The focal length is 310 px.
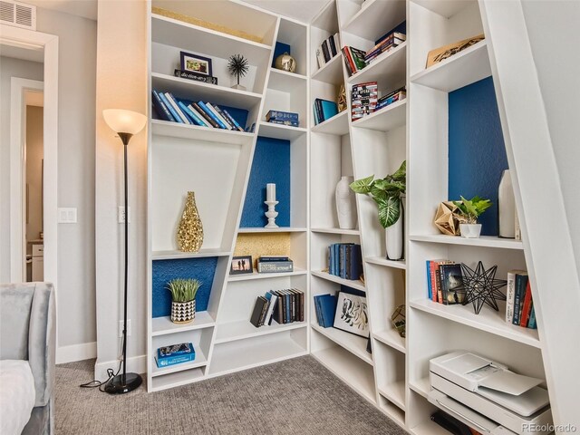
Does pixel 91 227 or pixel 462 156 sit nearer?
pixel 462 156

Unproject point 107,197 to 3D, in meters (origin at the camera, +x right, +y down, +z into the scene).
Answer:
(-1.22, -0.14, 2.07)

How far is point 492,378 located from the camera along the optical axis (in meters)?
1.26

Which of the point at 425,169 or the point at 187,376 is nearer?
the point at 425,169

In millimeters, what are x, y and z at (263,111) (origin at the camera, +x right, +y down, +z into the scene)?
(-215, -847, 2482)

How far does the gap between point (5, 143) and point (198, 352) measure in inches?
96.5

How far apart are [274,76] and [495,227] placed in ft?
5.79

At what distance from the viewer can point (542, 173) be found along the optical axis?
3.52 feet

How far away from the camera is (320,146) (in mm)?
2395

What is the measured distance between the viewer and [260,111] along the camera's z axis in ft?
6.93

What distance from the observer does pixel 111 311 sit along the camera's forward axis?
2082 mm

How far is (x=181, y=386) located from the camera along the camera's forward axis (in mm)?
1924

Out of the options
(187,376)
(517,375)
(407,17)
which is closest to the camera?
(517,375)

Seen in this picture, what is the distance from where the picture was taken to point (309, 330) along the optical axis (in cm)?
238

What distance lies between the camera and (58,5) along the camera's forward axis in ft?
6.97

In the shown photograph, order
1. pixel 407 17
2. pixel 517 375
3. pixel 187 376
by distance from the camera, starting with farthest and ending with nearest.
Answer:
pixel 187 376 > pixel 407 17 > pixel 517 375

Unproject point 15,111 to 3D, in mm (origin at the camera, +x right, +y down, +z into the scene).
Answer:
(-2331, -906, 2631)

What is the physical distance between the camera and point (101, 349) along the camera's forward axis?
204cm

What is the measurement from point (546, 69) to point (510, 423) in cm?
125

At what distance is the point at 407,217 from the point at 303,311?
1.24 meters

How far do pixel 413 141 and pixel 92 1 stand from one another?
2294mm

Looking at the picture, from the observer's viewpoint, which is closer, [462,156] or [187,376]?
[462,156]

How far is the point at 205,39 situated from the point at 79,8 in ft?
3.07
